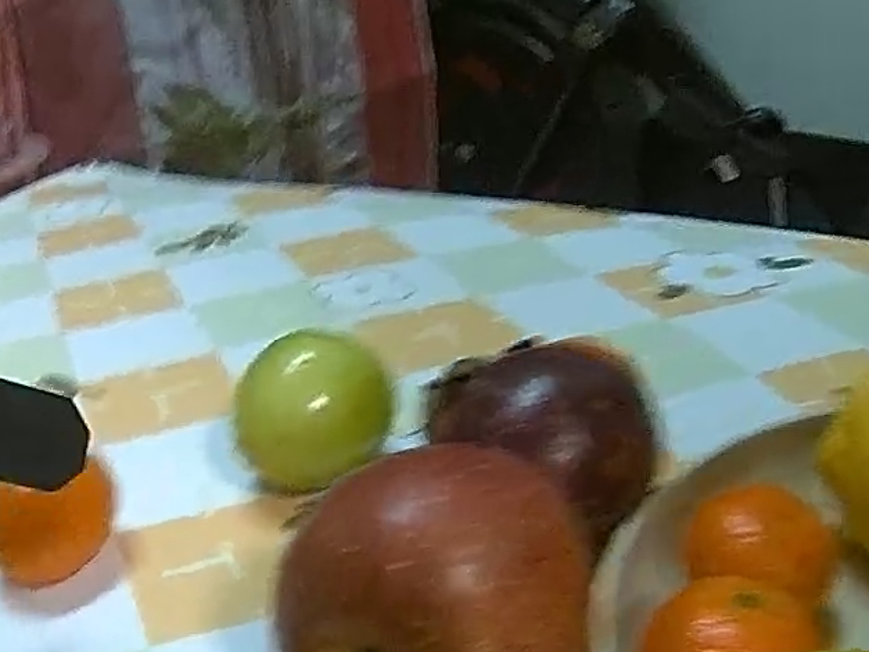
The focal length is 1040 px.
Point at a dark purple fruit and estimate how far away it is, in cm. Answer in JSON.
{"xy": [555, 409], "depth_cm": 23.0}
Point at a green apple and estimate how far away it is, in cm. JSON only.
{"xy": [312, 409], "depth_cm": 28.7}
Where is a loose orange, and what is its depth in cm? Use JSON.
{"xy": [49, 527], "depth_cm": 26.9}
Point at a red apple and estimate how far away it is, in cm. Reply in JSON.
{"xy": [437, 576], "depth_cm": 17.9}
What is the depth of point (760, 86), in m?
1.239
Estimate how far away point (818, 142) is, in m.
0.954
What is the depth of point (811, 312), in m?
0.376
